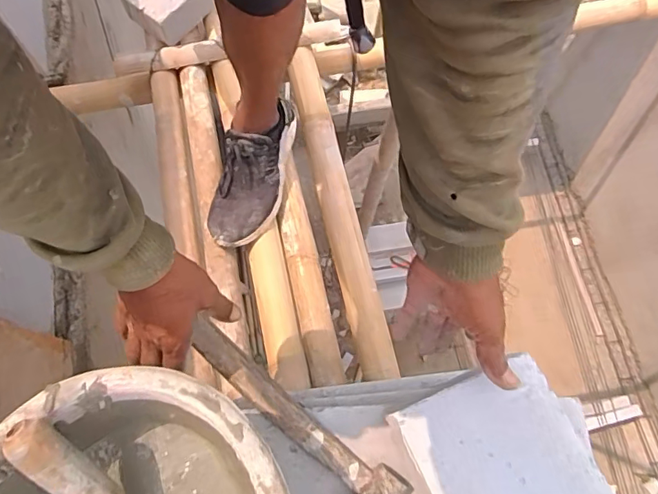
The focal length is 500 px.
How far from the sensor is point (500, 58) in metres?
0.281

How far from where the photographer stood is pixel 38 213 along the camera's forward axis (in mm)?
331

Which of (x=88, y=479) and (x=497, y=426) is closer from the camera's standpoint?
(x=88, y=479)

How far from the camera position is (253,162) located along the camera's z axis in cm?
83.6

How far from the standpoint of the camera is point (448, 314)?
0.534m

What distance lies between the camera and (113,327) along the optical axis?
103.9cm

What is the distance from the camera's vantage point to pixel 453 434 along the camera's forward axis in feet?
1.682

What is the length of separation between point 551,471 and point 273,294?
1.604 feet

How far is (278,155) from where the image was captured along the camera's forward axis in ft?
2.866

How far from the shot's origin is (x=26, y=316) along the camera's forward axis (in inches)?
30.73

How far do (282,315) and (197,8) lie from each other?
66.2 centimetres

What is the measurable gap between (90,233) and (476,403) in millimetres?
396

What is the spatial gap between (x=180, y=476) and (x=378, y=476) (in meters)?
0.204

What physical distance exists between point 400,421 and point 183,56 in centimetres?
80.9

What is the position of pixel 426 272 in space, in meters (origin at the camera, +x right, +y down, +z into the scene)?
(0.088, 0.022, 0.470)

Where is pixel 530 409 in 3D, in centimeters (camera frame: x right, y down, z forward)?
(19.7, 15.8, 52.4)

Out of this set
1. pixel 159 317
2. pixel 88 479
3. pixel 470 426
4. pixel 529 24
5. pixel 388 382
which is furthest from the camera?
pixel 388 382

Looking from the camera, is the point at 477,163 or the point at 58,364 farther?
the point at 58,364

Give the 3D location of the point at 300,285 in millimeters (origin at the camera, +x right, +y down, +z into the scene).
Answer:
(-51, 64, 868)

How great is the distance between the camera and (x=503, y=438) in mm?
515

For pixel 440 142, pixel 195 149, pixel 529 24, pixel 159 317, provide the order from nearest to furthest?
pixel 529 24, pixel 440 142, pixel 159 317, pixel 195 149

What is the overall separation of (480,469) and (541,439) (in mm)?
67

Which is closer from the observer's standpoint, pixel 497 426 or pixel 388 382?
pixel 497 426
